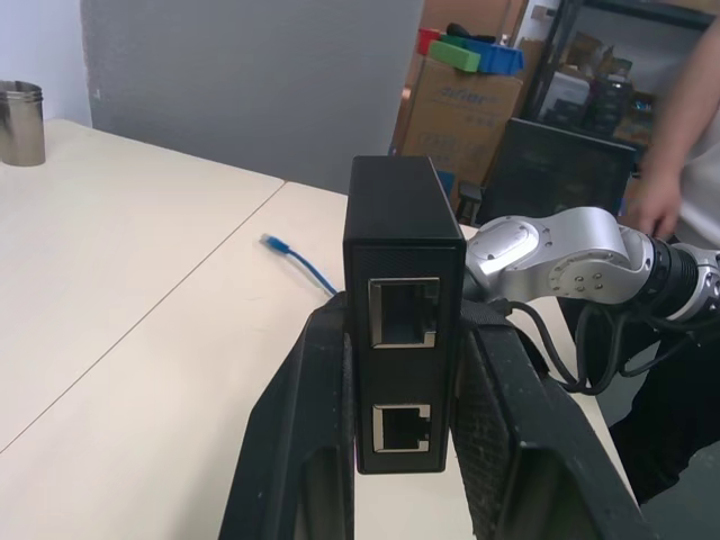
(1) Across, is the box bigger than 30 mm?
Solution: no
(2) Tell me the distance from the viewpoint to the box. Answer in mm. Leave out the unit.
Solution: 78
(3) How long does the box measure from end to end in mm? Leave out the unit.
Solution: 73
